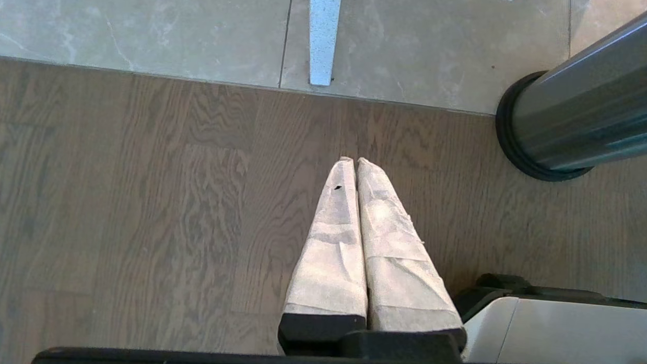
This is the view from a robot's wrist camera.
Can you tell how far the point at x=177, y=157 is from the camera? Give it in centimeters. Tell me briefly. The point at x=177, y=157 lies at roughly 67.4 cm from the camera.
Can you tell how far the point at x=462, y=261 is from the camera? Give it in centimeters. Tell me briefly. The point at x=462, y=261 lies at roughly 67.6 cm from the camera.
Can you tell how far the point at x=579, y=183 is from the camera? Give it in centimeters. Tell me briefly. The point at x=579, y=183 lies at roughly 70.7 cm from the camera.
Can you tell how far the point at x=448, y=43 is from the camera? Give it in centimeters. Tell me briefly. The point at x=448, y=43 lies at roughly 73.7 cm from the camera.
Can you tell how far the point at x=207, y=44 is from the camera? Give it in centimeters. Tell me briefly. The point at x=207, y=44 lies at roughly 71.1 cm from the camera.
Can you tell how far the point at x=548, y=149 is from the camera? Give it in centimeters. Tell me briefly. The point at x=548, y=149 lies at roughly 62.3 cm from the camera.
